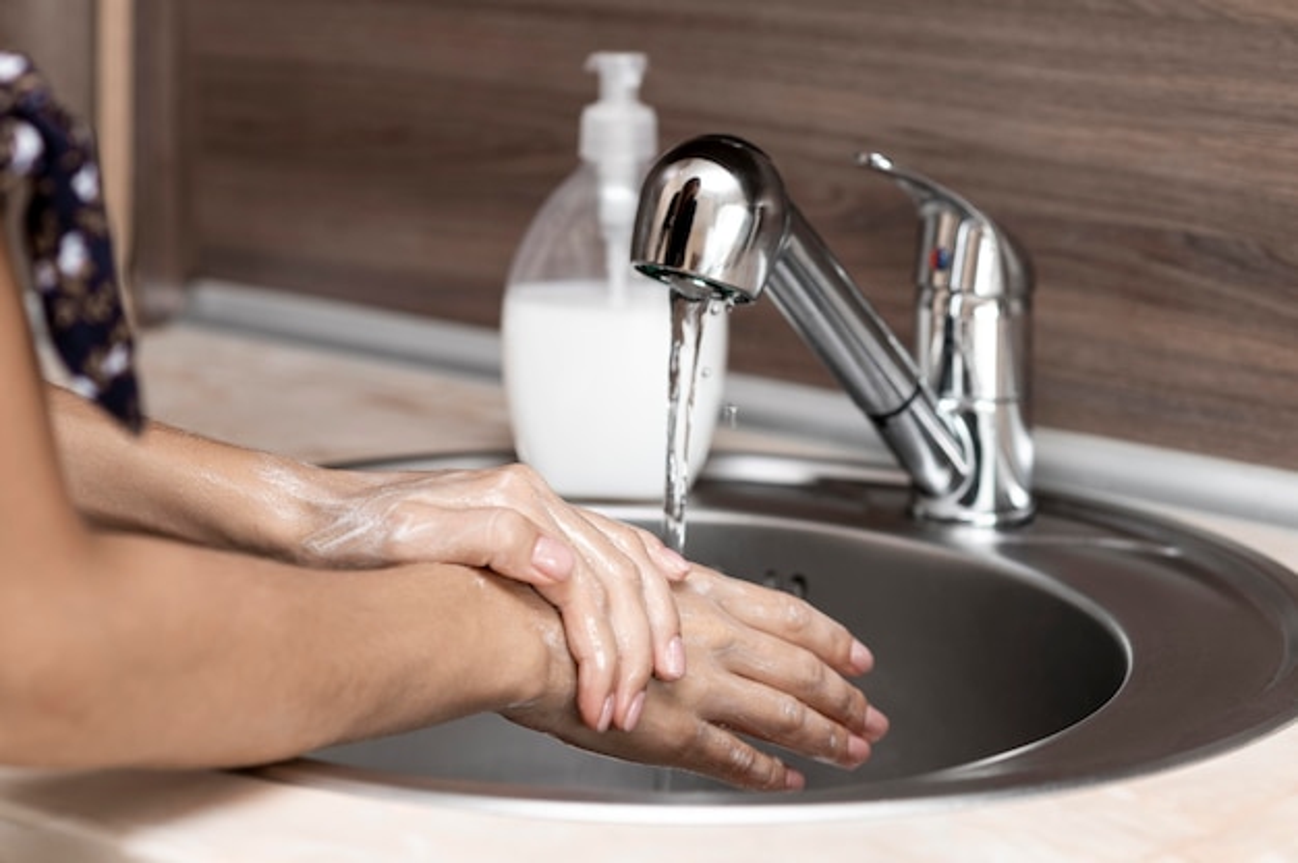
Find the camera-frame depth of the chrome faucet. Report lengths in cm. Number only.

128

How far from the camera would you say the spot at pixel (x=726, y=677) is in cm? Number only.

116

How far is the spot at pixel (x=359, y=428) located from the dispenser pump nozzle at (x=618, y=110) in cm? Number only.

22

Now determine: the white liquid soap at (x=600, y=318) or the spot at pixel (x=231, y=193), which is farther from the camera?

spot at pixel (x=231, y=193)

